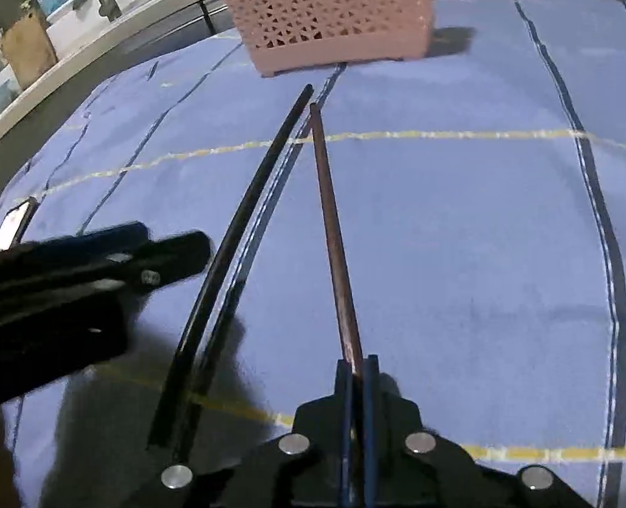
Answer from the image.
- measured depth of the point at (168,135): 287 mm
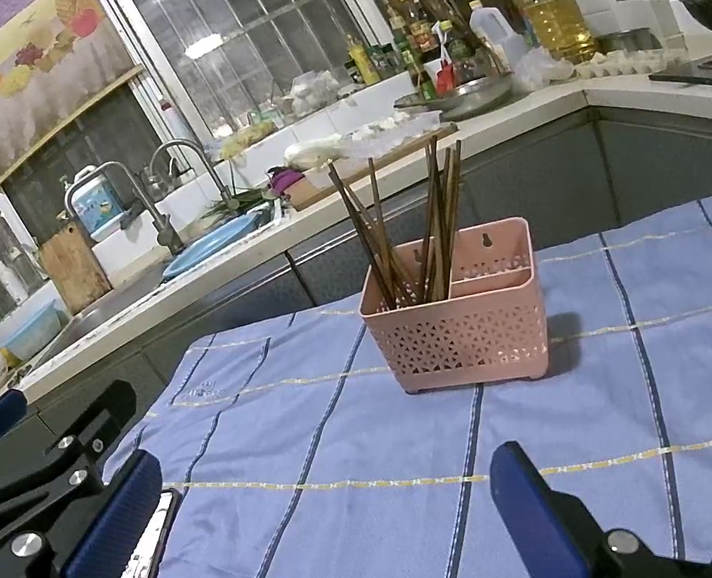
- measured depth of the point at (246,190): 1231 mm
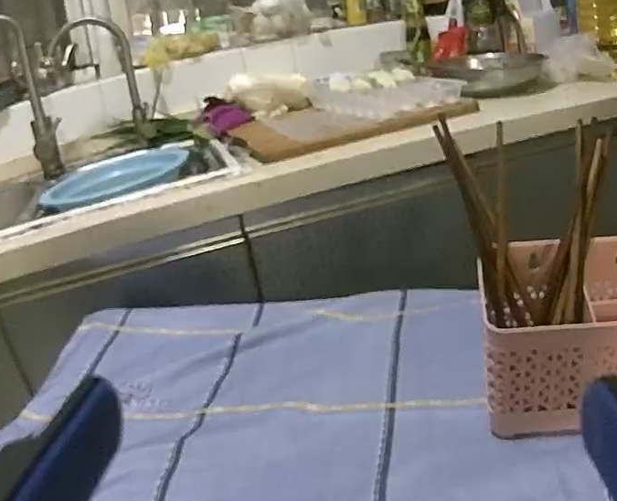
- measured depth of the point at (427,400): 440 mm
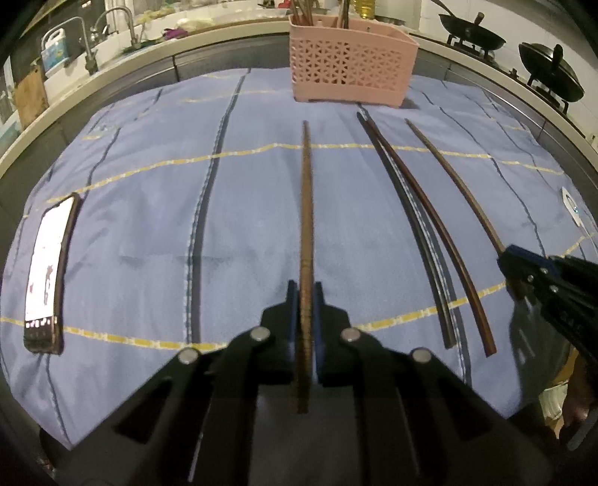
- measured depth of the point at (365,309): 121 mm
